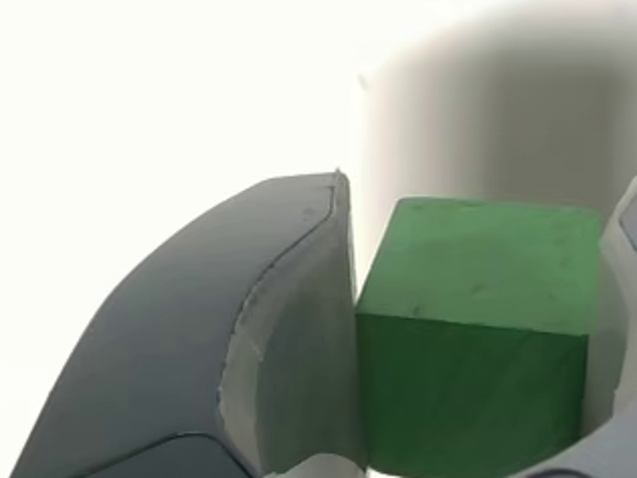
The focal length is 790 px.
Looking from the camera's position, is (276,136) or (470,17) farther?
(276,136)

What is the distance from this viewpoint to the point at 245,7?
218mm

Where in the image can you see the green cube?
(476,337)

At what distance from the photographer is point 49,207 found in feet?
0.880

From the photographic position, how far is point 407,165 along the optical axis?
0.765ft

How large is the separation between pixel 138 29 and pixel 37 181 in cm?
6.8

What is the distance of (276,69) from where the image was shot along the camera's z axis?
0.226m

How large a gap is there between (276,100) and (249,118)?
0.034ft

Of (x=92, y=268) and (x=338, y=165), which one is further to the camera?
(x=92, y=268)

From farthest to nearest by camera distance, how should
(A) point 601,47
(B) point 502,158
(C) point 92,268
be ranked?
(C) point 92,268 > (B) point 502,158 > (A) point 601,47

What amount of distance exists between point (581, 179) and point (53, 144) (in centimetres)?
16.3

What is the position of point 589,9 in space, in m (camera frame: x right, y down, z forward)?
(0.069, -0.059, 0.199)

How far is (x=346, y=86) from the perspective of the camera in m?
0.224

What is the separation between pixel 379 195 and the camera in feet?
0.788

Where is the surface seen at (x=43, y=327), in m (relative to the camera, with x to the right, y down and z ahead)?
(-0.103, 0.033, 0.298)

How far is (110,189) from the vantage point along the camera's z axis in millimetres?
259

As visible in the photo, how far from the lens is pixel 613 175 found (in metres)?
0.221

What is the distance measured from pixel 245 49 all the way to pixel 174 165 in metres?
0.046
